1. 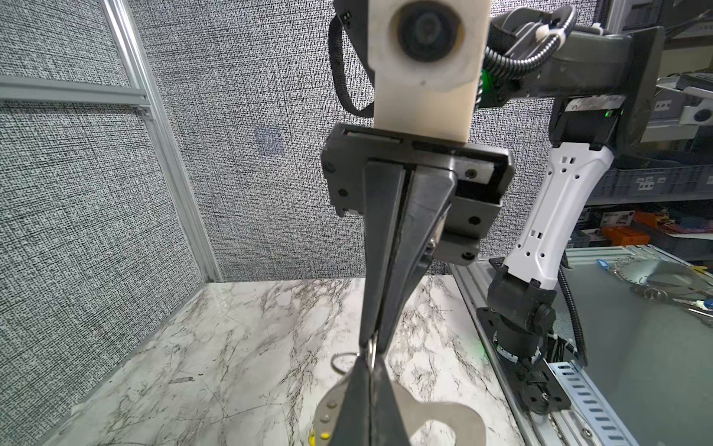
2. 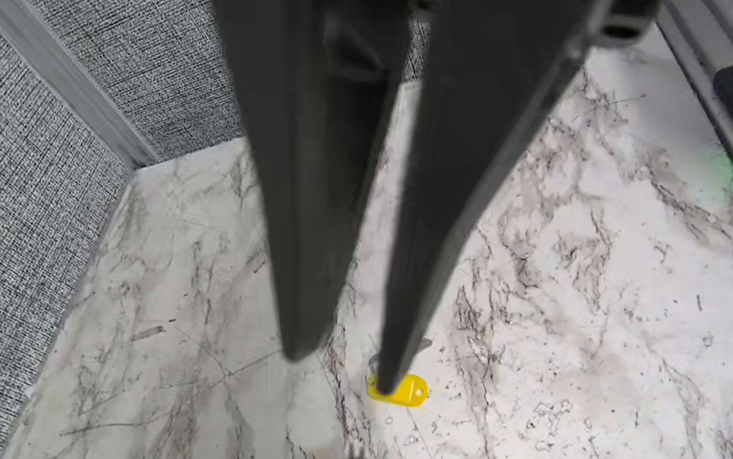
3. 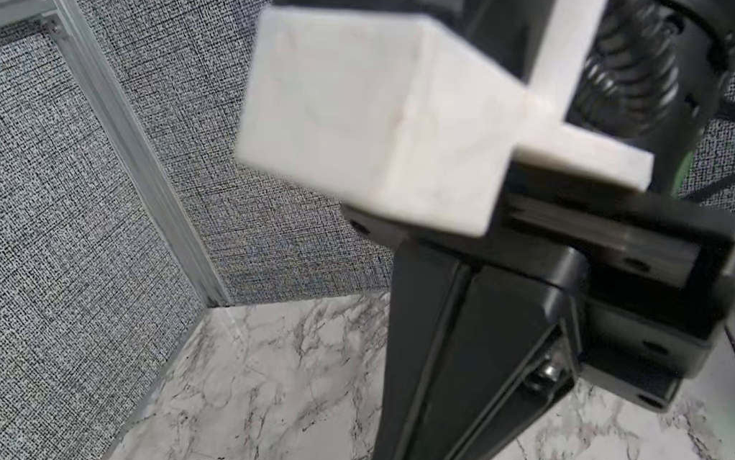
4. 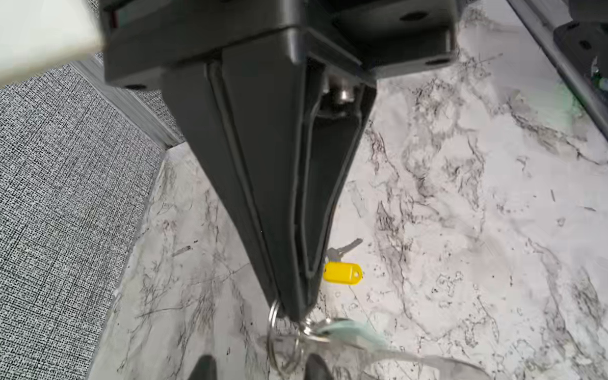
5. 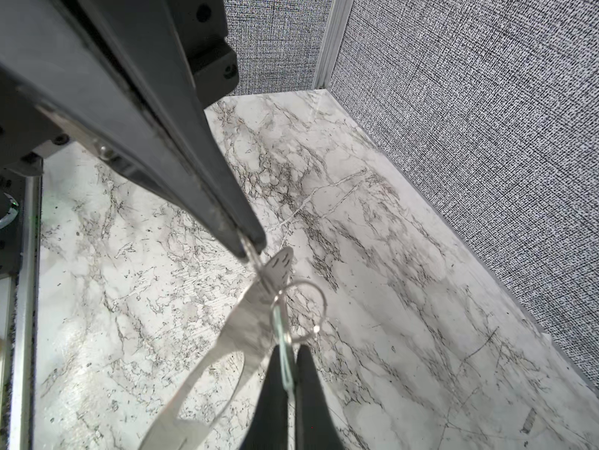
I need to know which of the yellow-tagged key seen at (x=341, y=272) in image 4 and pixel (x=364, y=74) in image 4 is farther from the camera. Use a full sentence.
Of the yellow-tagged key seen at (x=341, y=272) in image 4 and pixel (x=364, y=74) in image 4, the more distant from the viewpoint is the yellow-tagged key seen at (x=341, y=272) in image 4.
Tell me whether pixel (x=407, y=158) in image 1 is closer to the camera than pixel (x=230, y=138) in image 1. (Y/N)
Y
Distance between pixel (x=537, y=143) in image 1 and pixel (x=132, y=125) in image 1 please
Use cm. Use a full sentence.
The direct distance between pixel (x=537, y=143) in image 1 and pixel (x=132, y=125) in image 1 works out to 96.1 cm.
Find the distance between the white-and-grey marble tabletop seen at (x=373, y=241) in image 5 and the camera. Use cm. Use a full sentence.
Along the camera's viewing axis, the white-and-grey marble tabletop seen at (x=373, y=241) in image 5 is 49.3 cm out.
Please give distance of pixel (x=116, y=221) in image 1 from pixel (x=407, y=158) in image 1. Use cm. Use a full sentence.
The actual distance between pixel (x=116, y=221) in image 1 and pixel (x=407, y=158) in image 1 is close to 69.7 cm.
